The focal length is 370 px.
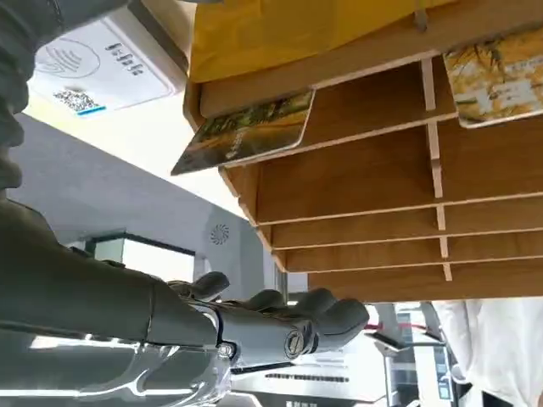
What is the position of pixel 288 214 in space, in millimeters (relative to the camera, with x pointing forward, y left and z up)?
(211, -9, -6)

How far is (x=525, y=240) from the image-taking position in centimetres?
19.8

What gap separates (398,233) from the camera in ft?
0.668

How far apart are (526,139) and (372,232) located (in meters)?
0.087

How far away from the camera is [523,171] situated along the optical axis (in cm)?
16.7

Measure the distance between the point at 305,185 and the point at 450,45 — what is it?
0.108 meters

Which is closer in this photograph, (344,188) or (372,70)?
(372,70)

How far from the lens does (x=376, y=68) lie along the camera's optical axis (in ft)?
0.443

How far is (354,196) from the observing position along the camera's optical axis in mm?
198

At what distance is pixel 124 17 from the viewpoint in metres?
0.173

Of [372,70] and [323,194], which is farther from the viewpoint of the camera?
[323,194]

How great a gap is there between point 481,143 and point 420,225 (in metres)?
0.051

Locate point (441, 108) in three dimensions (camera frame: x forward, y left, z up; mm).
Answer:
(143, -66, 37)

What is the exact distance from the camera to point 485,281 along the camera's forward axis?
22.0 cm

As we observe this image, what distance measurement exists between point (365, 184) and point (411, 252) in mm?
57

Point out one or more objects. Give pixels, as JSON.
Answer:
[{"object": "wooden card rack", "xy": [436, 194]}]

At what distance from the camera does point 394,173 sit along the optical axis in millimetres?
193
